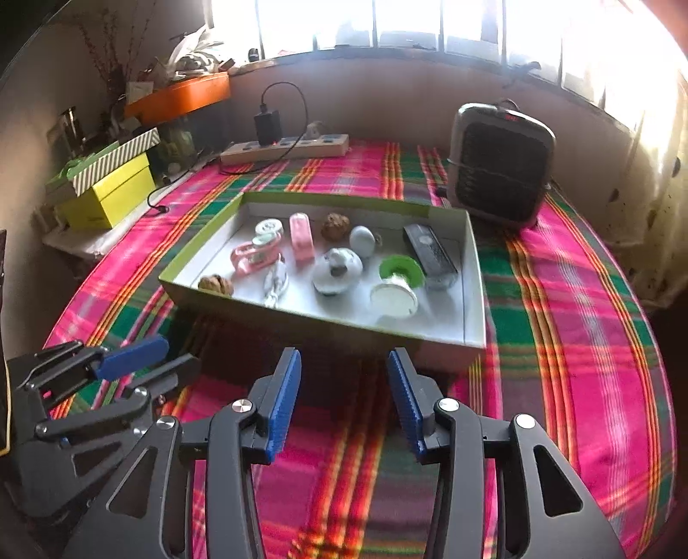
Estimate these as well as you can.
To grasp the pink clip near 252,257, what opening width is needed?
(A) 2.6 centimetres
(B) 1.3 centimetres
(A) 2.6 centimetres

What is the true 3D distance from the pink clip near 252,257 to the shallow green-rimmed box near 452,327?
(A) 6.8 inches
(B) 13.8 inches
(A) 6.8 inches

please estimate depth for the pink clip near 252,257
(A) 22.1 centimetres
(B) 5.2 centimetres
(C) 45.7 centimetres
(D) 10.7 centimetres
(A) 22.1 centimetres

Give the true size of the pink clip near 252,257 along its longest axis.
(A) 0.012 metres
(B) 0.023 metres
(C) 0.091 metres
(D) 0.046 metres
(D) 0.046 metres

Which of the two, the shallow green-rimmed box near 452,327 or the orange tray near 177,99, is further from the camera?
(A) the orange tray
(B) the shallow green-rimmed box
(A) the orange tray

